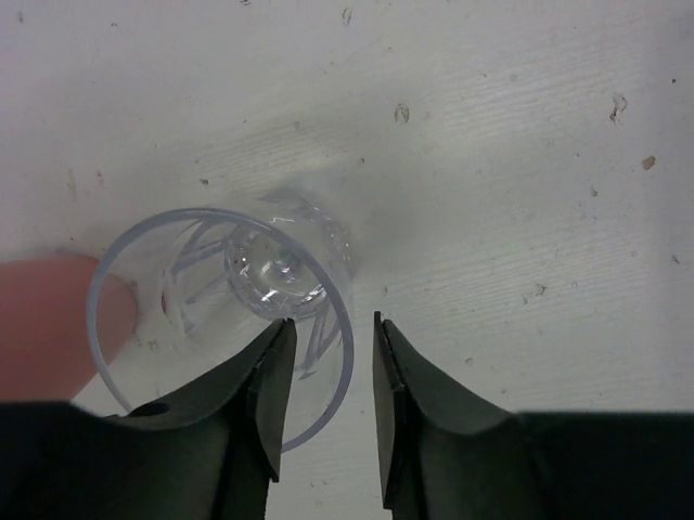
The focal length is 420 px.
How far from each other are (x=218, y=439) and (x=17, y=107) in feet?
0.715

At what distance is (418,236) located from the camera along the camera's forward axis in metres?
0.198

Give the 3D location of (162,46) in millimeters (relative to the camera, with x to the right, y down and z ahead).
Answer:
(-85, -96, 185)

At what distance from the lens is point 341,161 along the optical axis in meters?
0.191

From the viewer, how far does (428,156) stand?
0.187m

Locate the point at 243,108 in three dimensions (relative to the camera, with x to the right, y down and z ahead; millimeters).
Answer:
(-50, -69, 189)

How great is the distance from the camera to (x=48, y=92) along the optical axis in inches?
7.75

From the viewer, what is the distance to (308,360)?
0.225 meters

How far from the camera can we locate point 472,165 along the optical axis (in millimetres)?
186

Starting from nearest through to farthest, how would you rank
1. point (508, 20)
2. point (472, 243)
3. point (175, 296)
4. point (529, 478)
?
point (529, 478)
point (508, 20)
point (472, 243)
point (175, 296)

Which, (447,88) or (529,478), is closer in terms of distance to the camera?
(529,478)

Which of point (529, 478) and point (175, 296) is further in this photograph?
point (175, 296)

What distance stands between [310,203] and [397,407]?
0.133 metres

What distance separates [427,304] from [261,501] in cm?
13.0

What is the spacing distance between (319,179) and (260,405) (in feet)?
0.417

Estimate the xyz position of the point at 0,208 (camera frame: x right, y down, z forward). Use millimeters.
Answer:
(-185, -29, 218)

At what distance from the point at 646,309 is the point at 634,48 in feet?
0.375

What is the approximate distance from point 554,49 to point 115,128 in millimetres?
197

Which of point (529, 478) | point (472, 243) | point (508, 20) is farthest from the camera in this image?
point (472, 243)

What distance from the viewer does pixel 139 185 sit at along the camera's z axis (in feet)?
0.675

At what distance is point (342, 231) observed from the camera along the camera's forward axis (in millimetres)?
201

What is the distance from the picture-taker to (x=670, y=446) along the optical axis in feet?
0.116

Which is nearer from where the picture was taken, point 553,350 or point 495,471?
point 495,471
